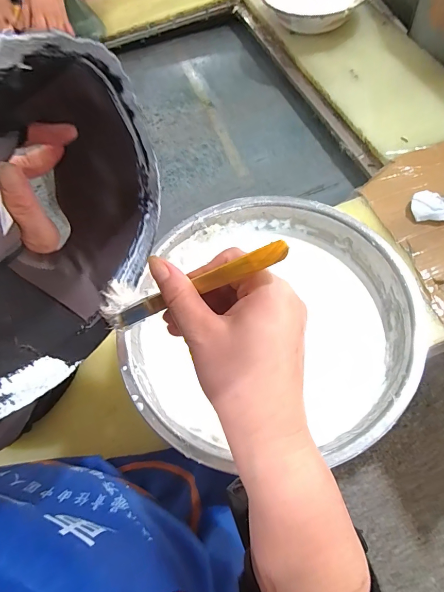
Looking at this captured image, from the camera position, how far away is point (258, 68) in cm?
86.6

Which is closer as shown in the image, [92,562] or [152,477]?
[92,562]

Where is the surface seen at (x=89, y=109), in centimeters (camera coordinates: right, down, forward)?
(-8.6, -12.2, 23.4)

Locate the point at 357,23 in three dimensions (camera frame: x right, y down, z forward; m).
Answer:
(0.314, -0.624, 0.791)

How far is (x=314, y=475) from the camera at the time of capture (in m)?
0.174

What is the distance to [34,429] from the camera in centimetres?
44.3

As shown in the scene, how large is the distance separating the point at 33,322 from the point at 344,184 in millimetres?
635

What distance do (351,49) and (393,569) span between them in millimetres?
1378

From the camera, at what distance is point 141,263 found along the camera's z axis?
277mm

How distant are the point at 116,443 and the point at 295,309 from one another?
1.167 ft

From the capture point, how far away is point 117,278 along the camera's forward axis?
27.4 centimetres

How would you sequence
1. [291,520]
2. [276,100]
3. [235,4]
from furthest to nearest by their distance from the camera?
[235,4] → [276,100] → [291,520]

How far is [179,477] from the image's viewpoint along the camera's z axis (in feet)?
1.215

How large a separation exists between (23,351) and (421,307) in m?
0.370

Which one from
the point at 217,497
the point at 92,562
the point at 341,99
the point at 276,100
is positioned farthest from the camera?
the point at 276,100

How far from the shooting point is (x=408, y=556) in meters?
0.935

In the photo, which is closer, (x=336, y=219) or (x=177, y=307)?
(x=177, y=307)

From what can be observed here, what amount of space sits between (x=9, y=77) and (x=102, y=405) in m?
0.406

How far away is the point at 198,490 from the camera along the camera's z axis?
37.4 cm

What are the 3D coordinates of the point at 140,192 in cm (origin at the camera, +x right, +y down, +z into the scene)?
(-6.3, -8.0, 27.1)

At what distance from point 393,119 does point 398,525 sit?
1.105 m

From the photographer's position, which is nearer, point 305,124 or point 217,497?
point 217,497

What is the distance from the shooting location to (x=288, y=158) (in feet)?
2.366
